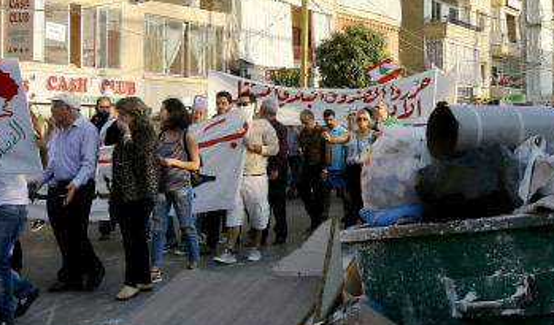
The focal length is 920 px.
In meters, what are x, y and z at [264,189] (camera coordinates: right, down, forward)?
(-0.14, 0.30, 10.35)

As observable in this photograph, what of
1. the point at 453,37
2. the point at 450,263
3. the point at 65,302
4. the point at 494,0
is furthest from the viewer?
the point at 494,0

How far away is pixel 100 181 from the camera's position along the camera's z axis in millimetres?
12223

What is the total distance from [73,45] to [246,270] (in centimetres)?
1876

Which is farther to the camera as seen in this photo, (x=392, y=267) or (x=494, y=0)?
(x=494, y=0)

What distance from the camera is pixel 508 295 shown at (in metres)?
3.33

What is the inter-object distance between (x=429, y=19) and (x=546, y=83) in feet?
65.4

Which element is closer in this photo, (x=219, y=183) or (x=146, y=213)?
(x=146, y=213)

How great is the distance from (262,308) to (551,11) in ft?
204

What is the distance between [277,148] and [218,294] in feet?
24.2

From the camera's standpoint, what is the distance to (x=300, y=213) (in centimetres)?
1549

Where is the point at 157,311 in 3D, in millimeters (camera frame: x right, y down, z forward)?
(-391, 490, 3013)

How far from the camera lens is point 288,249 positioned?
10.9 metres

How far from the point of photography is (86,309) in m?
7.27

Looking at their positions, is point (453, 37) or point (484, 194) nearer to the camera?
point (484, 194)

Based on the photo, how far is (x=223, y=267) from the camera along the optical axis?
9444mm

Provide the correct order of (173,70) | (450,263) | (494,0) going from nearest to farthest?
(450,263) < (173,70) < (494,0)

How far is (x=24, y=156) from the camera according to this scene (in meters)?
6.55

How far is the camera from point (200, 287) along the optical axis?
328cm

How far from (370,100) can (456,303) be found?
1195 centimetres

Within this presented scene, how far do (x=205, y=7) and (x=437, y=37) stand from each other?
664 inches

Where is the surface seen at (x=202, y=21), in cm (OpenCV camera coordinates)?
(-232, -439, 2852)

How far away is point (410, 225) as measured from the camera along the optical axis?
11.6 ft
